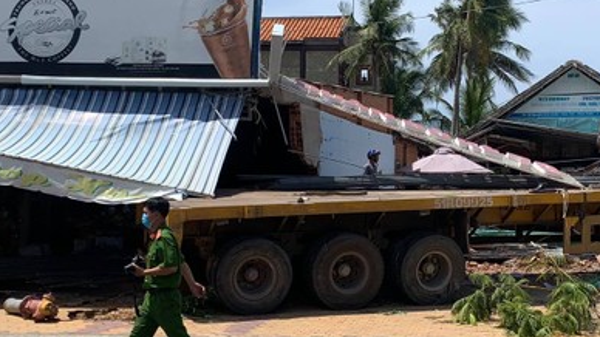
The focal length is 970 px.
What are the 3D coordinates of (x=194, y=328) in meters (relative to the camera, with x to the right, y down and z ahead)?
(-1.26, 1.92, 11.80)

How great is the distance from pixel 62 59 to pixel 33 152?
337 cm

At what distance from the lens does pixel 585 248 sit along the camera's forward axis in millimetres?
14063

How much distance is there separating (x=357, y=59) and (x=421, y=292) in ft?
91.2

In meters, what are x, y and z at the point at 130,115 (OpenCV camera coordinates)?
(-2.60, -0.82, 15.30)

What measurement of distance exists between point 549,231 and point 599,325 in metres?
5.11

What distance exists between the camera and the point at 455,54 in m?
38.2

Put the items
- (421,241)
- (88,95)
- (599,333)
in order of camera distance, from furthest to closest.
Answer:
(88,95)
(421,241)
(599,333)

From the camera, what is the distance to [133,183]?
41.2 ft

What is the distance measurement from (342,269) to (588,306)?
3352 mm

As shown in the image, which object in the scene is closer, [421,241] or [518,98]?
[421,241]

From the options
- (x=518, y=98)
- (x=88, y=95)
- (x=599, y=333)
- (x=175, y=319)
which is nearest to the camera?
(x=175, y=319)

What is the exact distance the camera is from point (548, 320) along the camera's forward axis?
35.9 feet

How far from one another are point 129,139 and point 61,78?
2.47 meters

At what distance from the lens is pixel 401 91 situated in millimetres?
41824

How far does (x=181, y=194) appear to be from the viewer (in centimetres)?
1247

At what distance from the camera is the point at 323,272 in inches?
506

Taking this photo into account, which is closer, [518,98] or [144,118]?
[144,118]

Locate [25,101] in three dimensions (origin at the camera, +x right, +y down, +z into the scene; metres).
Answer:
(-4.37, -1.08, 16.02)

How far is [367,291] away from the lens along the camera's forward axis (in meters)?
13.0

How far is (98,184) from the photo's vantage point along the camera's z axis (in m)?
12.6

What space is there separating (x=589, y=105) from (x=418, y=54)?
33.9 feet

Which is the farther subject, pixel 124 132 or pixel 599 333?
pixel 124 132
